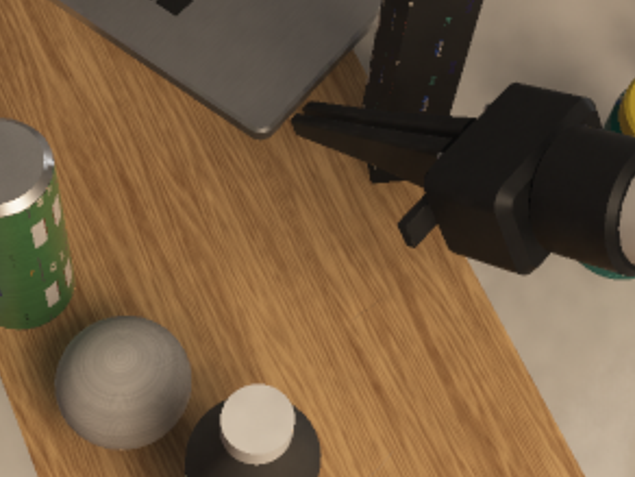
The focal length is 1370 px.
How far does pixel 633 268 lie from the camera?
21.06 inches

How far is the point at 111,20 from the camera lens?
0.835m

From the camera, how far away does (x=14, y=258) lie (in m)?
0.676

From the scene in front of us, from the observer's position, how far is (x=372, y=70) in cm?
76.8
